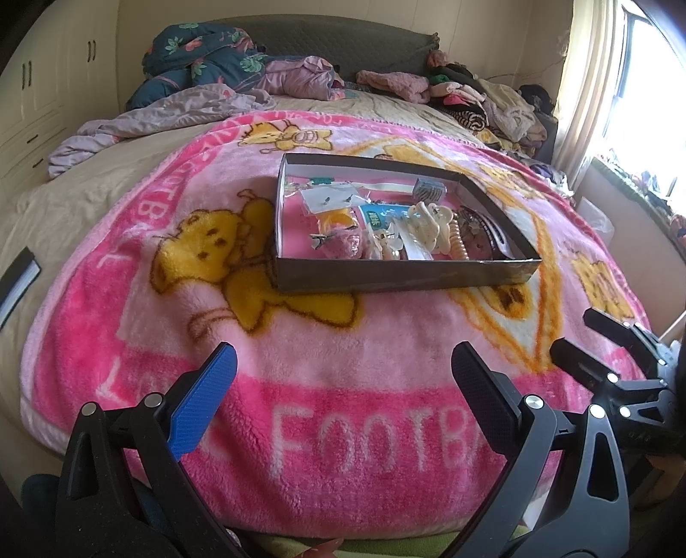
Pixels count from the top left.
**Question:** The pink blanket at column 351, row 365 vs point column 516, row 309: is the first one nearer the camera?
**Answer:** Yes.

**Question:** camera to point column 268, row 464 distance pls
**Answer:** 13.2cm.

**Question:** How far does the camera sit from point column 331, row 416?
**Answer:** 16.2cm.

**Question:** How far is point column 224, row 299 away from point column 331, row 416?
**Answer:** 12.4cm.

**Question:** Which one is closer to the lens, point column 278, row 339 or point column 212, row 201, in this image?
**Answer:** Point column 278, row 339.

